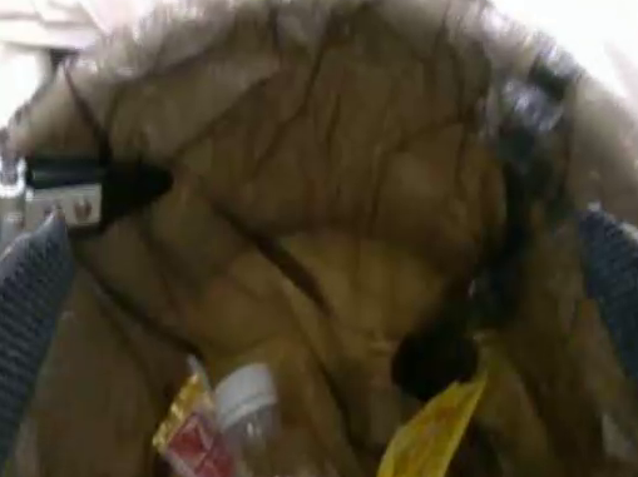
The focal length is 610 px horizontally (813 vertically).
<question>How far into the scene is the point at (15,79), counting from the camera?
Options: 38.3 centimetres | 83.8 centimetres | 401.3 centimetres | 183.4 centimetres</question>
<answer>83.8 centimetres</answer>
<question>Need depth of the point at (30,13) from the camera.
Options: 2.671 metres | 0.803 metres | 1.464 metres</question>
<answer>0.803 metres</answer>
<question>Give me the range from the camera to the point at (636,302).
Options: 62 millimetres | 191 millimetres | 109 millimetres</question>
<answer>109 millimetres</answer>
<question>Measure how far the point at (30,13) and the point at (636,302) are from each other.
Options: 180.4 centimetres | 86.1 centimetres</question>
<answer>86.1 centimetres</answer>
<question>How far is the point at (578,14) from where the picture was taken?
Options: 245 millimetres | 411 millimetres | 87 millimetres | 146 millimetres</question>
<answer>411 millimetres</answer>
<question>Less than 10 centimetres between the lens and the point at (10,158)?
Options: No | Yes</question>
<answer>No</answer>
